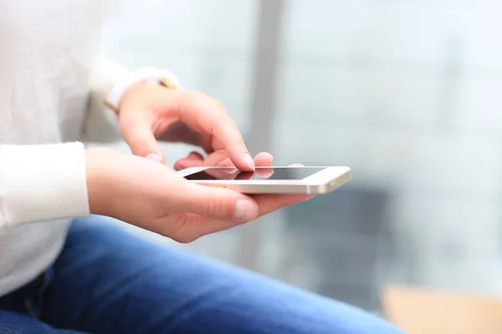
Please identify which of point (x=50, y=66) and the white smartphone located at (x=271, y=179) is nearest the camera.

white smartphone located at (x=271, y=179)

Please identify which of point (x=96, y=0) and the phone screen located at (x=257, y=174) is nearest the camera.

phone screen located at (x=257, y=174)

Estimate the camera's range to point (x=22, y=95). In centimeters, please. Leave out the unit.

62.4

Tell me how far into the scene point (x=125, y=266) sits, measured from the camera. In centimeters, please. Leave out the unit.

72.1

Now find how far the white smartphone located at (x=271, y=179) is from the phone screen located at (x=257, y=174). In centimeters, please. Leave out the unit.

3.9

